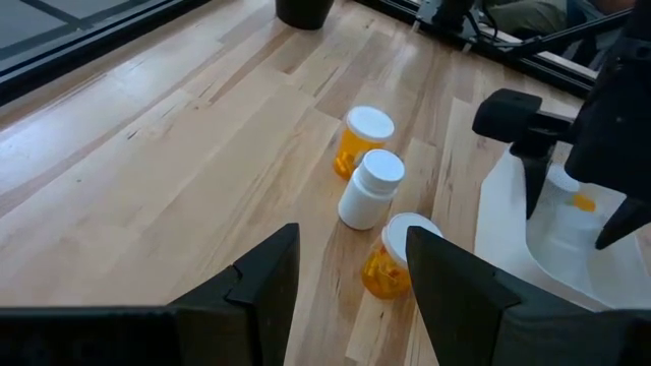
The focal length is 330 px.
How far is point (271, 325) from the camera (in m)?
0.072
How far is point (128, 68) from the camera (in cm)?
36.9
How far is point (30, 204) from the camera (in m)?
0.245
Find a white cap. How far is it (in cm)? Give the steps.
Location: (369, 122)
Opposite edges: (347, 113), (391, 134)
Apparent size = sqrt((391 - 347)**2 + (134 - 113)**2) = 49 px
Physical size ~ 4.6 cm
Distance from the camera = focal length * physical size / apparent size = 330 * 4.6 / 49 = 31.0 cm
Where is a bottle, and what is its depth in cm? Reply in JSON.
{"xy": [371, 188], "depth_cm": 27.0}
